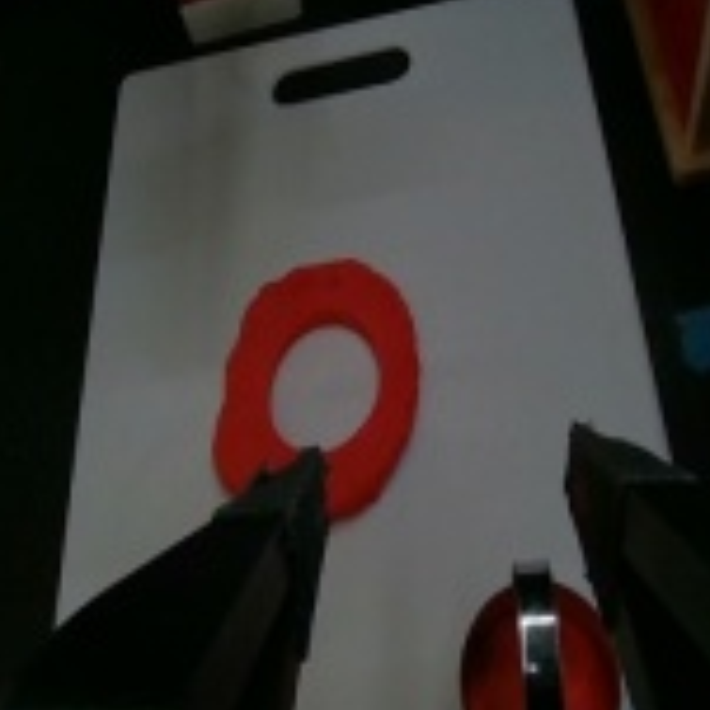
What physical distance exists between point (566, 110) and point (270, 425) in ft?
0.686

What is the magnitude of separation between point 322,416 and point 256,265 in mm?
83

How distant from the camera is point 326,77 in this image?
45.4 cm

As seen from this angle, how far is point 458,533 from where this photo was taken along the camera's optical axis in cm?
31.6

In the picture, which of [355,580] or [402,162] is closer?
[355,580]

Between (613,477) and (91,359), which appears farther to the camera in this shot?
(91,359)

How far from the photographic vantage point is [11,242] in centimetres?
44.7

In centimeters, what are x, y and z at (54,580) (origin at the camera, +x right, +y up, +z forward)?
(-13.8, -7.8, 34.7)

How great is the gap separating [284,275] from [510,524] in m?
0.157

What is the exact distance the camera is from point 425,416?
0.344m

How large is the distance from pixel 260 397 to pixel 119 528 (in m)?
0.079

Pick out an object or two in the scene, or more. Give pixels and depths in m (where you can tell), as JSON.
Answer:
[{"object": "white board", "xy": [420, 256], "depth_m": 0.384}, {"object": "red ring", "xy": [312, 387]}, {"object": "cookie cutter", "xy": [524, 679]}]

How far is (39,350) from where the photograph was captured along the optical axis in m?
0.407

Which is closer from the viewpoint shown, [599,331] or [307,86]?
[599,331]

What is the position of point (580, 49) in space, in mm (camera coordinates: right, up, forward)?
(131, 133, 424)

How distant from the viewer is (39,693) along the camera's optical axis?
0.249 ft

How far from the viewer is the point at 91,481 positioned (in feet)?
1.199

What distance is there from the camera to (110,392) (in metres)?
0.386
